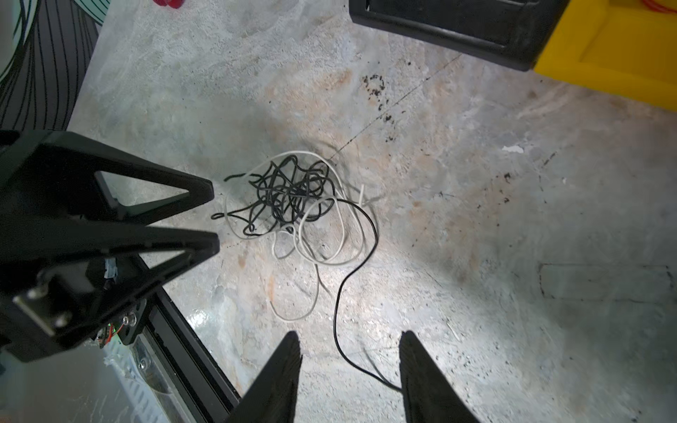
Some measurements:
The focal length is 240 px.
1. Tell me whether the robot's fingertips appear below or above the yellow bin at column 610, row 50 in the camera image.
Below
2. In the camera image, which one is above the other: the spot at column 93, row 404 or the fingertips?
The fingertips
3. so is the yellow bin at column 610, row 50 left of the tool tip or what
No
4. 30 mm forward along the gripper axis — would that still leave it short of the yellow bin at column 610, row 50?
Yes
